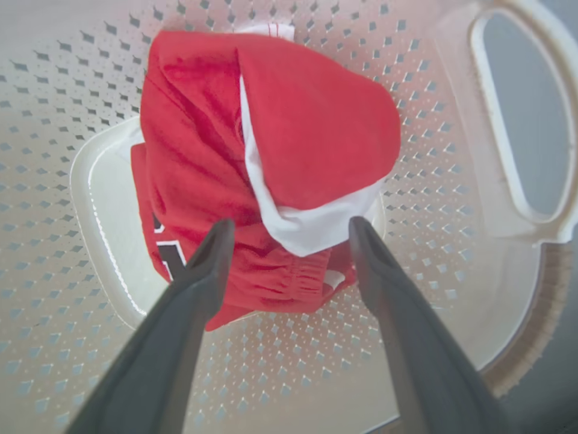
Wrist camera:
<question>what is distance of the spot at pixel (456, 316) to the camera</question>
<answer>Its depth is about 17.5 centimetres.</answer>
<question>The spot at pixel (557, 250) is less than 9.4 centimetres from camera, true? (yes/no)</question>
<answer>no</answer>
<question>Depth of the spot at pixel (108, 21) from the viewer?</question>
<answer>It's 14.8 centimetres away.</answer>
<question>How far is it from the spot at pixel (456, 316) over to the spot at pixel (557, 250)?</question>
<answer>About 6.6 centimetres.</answer>
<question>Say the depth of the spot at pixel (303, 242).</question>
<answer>Depth: 15.5 centimetres.</answer>
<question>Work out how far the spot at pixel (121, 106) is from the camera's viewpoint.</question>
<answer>I'd say 22.1 centimetres.</answer>
